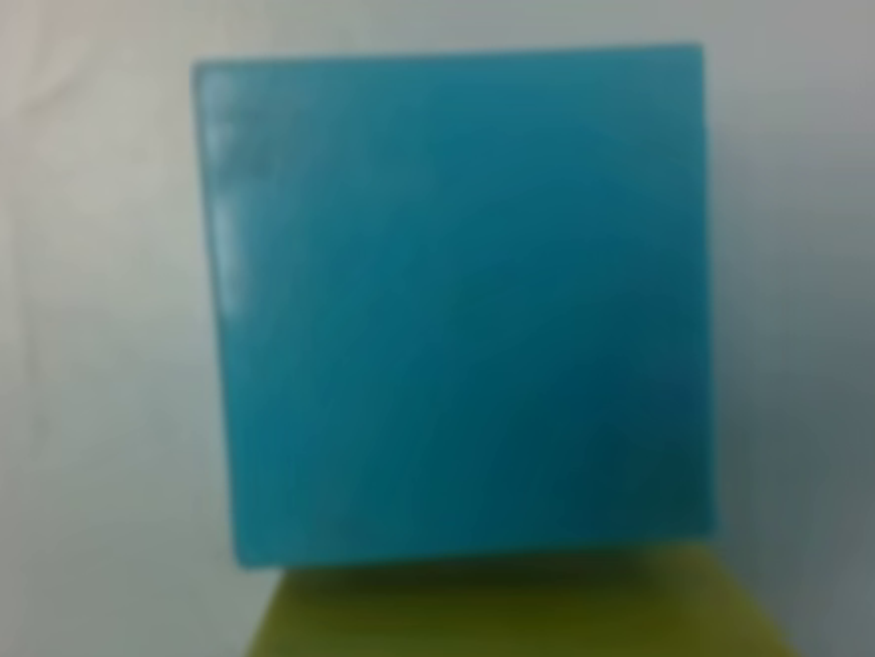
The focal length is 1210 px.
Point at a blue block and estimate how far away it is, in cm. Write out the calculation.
Pixel: (458, 257)
Opposite edges: (448, 56), (465, 553)
Apparent span = √((465 - 448)² + (553 - 56)²) = 497 px
Real span ≈ 3.8 cm
Distance from the camera = focal length · real span / apparent span = 1210 · 3.8 / 497 = 9.3 cm
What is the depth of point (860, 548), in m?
0.15
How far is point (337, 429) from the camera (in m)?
0.09
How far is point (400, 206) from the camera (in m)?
0.09
